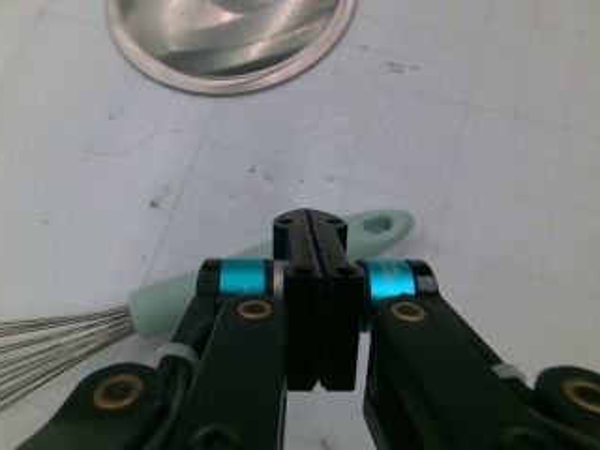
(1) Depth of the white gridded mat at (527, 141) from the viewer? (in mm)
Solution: 210 mm
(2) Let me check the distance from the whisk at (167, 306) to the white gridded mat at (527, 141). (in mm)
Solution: 189 mm
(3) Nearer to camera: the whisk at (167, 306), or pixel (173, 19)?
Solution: The whisk at (167, 306)
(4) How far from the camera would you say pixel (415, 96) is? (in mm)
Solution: 218 mm
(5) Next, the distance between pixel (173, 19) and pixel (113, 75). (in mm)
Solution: 47 mm
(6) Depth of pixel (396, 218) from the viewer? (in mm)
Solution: 184 mm
